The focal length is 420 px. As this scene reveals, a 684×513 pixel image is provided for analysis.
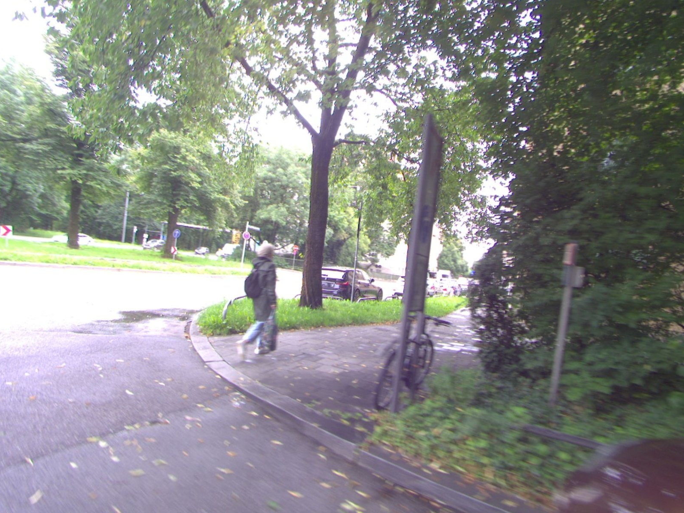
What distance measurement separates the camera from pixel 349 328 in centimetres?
959

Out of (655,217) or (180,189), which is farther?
(180,189)

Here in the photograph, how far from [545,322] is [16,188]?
2473 inches

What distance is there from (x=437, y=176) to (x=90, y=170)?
29918 millimetres

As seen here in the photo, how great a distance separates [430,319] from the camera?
16.5 ft

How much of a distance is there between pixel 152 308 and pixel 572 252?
29.0 ft

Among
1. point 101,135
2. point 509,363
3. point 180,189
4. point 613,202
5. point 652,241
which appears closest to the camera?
point 652,241

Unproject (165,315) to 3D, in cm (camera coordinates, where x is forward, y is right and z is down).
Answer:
(904, -379, 123)

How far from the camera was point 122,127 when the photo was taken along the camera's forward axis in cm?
601

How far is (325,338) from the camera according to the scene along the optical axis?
8.14 metres

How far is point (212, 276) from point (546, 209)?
17932 millimetres

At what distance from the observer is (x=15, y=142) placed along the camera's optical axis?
27207 mm

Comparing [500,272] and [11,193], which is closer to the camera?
[500,272]

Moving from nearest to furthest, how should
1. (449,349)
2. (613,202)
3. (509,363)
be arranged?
(613,202), (509,363), (449,349)

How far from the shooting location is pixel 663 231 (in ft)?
13.6

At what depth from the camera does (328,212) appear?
35.8 feet

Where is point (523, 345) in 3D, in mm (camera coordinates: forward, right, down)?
(6281, 2721, 1287)

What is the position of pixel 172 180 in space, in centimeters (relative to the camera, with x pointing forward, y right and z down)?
(3214, -1287, -552)

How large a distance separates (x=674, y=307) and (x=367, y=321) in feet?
23.8

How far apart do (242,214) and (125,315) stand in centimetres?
4285

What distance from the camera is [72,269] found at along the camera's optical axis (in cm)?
1532

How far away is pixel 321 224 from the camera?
35.1 feet
